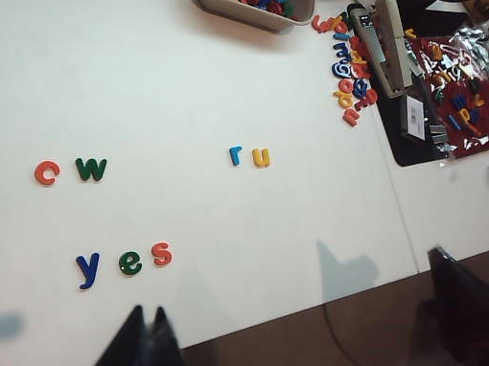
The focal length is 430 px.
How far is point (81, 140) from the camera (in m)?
0.472
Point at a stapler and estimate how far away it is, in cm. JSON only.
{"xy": [394, 65], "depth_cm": 70.0}
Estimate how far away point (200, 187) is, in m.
0.522
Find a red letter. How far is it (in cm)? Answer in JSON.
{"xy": [161, 255], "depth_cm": 47.5}
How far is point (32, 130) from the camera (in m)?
0.452
